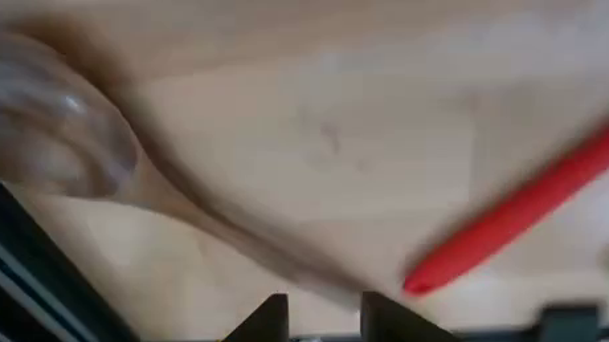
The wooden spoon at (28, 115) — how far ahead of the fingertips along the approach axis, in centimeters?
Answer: 4.7 cm from the fingertips.
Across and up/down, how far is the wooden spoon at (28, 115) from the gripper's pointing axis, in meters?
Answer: Move 0.093 m left and 0.044 m up.
